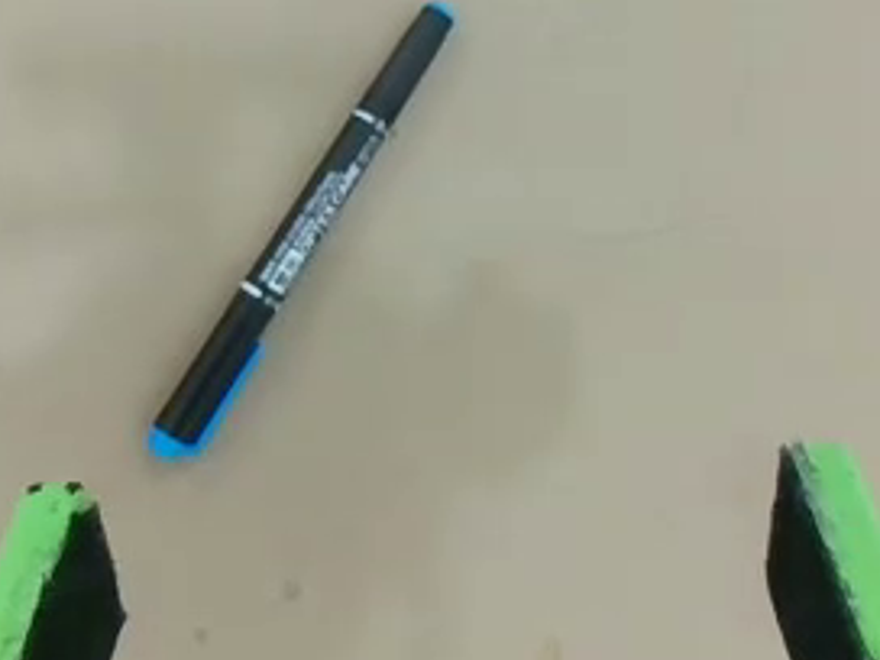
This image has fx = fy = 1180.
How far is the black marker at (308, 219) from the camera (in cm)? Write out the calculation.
Real span ≈ 13.1 cm
Endpoints: (166, 456), (438, 4)
Span in the image = √((438 - 166)² + (456 - 4)²) = 528 px
Depth = focal length · real span / span in the image = 1180 · 13.1 / 528 = 29.3 cm
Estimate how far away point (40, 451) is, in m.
0.279
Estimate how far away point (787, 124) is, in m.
0.301
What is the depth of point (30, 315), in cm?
28.2
